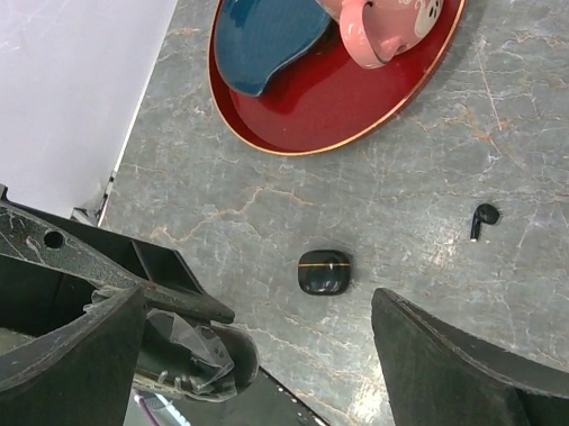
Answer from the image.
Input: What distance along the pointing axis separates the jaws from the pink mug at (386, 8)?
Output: 274 mm
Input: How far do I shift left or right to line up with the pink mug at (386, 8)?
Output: Right: 100 mm
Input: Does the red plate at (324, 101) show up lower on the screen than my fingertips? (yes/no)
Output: No
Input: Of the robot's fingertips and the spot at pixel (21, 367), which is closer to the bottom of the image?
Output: The spot at pixel (21, 367)
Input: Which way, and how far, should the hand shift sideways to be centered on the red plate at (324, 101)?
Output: Right: 68 mm
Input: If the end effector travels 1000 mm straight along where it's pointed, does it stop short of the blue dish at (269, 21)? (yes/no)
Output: No
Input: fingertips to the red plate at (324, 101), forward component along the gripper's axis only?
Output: 323 mm
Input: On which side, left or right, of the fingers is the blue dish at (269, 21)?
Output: Right
